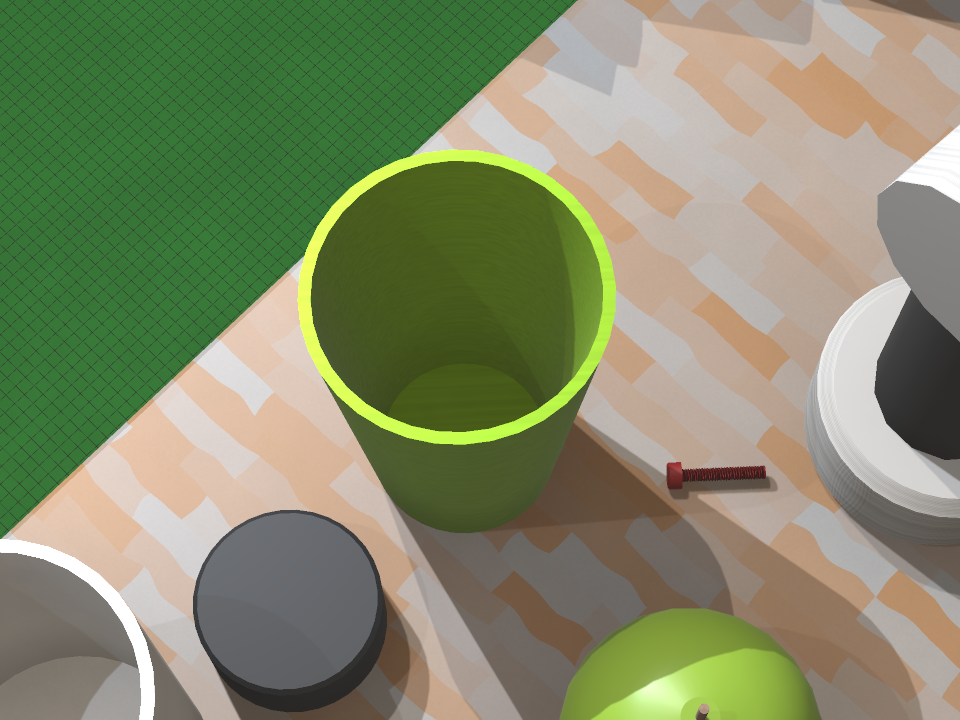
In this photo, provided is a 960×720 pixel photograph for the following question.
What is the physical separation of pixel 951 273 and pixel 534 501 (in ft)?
0.578

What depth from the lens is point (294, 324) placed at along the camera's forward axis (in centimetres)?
62.1

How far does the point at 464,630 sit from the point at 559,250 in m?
0.121

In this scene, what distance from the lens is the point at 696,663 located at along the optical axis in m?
0.524

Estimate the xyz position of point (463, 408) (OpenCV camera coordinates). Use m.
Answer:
(-0.005, 0.014, 0.607)

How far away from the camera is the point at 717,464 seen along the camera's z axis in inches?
23.80

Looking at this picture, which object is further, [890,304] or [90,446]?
[90,446]

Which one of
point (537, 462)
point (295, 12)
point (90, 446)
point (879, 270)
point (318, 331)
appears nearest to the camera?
point (318, 331)

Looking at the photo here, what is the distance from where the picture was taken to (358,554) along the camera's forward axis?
0.570 metres

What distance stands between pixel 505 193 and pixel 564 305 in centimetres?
3.8

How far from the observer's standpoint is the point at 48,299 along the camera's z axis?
1.462 m

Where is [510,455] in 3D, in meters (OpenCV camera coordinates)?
(0.007, 0.023, 0.510)

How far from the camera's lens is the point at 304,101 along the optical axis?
1513 millimetres

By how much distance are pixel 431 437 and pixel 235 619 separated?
106mm

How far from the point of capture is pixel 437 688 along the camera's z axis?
583mm

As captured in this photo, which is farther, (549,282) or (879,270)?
(879,270)

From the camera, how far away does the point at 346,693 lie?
579 millimetres
